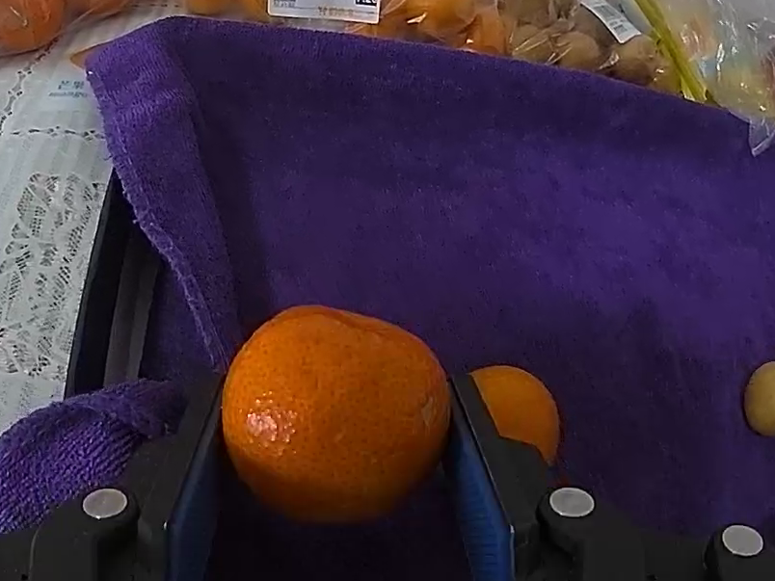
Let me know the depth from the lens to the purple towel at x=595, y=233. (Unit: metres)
Around 0.216 metres.
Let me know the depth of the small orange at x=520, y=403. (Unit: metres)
Around 0.131 metres.
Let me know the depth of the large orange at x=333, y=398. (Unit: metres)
Around 0.092 metres.
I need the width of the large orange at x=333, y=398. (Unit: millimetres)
Somewhere near 39 millimetres.
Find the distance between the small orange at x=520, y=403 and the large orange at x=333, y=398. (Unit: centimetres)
Estimated: 6.0 centimetres.
